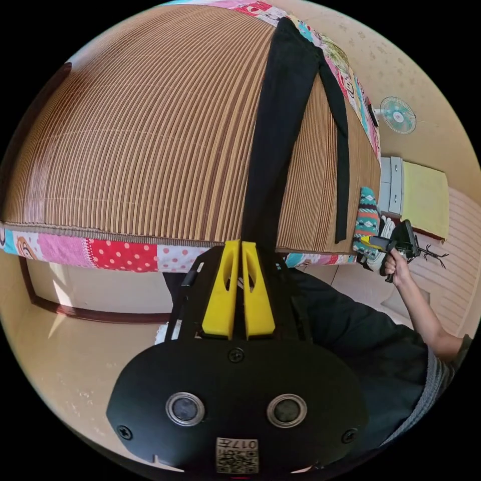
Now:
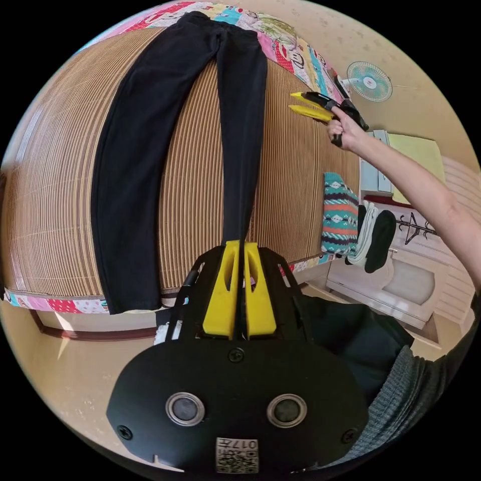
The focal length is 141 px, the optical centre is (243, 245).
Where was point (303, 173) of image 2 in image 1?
[351, 187]
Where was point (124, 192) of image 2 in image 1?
[276, 161]
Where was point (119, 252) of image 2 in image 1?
[261, 205]
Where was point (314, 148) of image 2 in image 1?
[357, 170]
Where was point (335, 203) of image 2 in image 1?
[366, 213]
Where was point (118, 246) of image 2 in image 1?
[262, 200]
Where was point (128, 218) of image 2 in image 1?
[275, 181]
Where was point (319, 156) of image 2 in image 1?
[359, 177]
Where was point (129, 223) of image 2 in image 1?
[275, 185]
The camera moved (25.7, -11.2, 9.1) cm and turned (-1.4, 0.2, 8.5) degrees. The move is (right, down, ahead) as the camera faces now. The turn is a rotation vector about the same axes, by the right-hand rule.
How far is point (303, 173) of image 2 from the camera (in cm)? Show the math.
Same point in image 1: (351, 187)
Lens distortion: too large to triangulate
Depth ≈ 42.7 cm
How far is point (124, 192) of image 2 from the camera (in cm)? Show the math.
Same point in image 1: (276, 161)
Lens distortion: too large to triangulate
Depth ≈ 18.7 cm
